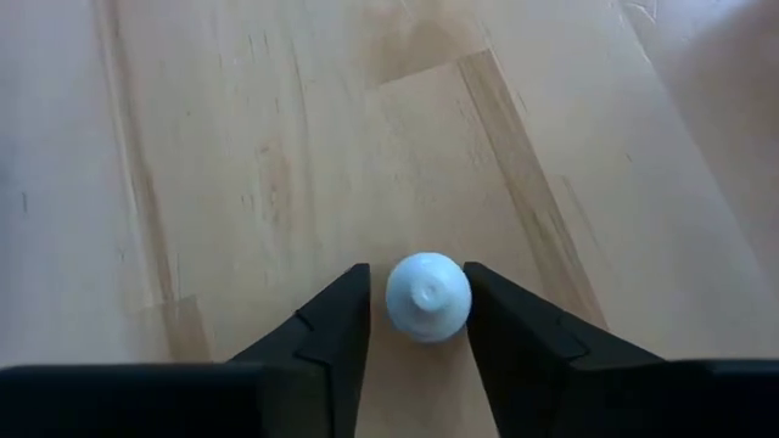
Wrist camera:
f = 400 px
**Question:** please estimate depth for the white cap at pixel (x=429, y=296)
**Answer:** approx. 8.1 cm

